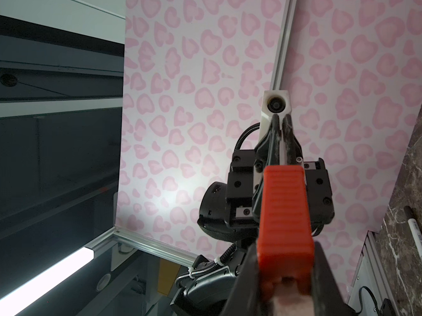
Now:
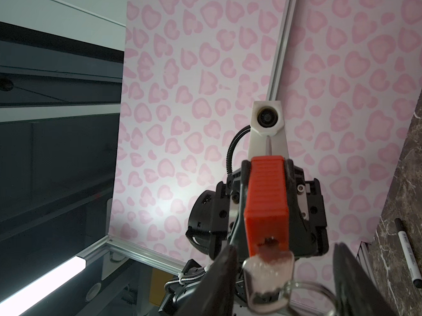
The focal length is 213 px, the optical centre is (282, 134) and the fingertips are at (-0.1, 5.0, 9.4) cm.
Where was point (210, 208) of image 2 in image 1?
[221, 196]
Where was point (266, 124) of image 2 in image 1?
[275, 110]
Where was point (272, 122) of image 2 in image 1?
[280, 109]
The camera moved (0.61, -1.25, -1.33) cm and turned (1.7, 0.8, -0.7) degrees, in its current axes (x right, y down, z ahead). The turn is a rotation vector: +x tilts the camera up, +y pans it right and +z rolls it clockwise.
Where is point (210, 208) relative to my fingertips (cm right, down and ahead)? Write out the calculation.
Match in image 1: (221, 196)
Lens distortion: small
Corrected for the turn = (221, 196) rotated by (-1.7, -0.8, 0.7) degrees = (216, 202)
Shift in x = 216 − 210 = 6 px, too small to triangulate
Depth by eye ≈ 25.6 cm
Right of the camera ≈ -8.7 cm
Down from the camera ≈ 8.3 cm
Offset = (right, down, depth) − fingertips = (-8.7, 8.3, 25.6) − (-0.1, 5.0, 9.4) = (-8.6, 3.3, 16.2) cm
Would closing now pinch that exact spot? no
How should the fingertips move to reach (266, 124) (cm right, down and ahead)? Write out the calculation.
Match in image 1: (275, 110)
Lens distortion: small, but non-square pixels can throw off triangulation
Depth by eye ≈ 22.3 cm
Right of the camera = (x − centre x) × depth / focal length = (266 − 282) × 22.3 / 213 = -1.7 cm
Down from the camera = (y − centre y) × depth / focal length = (124 − 134) × 22.3 / 213 = -1.0 cm
Offset = (right, down, depth) − fingertips = (-1.7, -1.0, 22.3) − (-0.1, 5.0, 9.4) = (-1.6, -6.0, 12.9) cm
Would closing now pinch that exact spot? no
